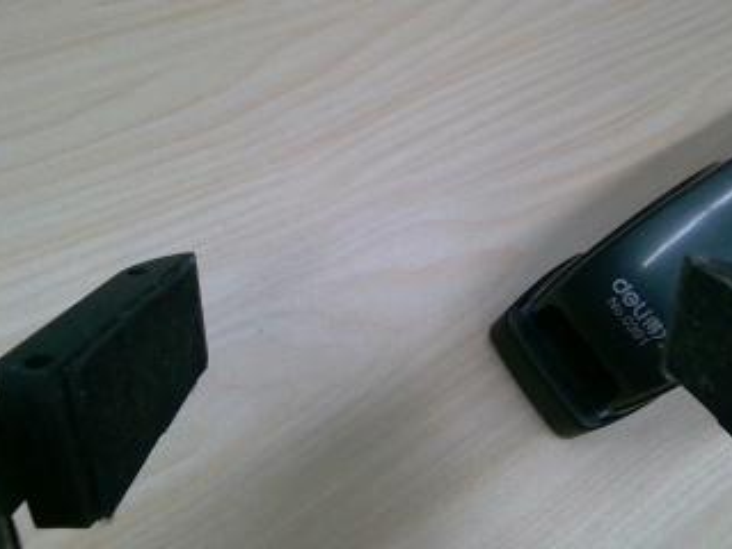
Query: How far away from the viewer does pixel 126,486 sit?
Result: 71 mm
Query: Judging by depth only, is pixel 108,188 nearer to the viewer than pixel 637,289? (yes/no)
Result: No
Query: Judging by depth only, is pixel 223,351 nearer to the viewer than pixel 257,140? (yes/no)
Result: Yes
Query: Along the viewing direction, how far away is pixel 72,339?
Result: 65 mm
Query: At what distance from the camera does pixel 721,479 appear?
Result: 155 mm
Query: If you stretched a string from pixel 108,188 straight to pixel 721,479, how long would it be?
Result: 235 mm
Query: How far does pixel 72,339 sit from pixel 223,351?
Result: 101 mm
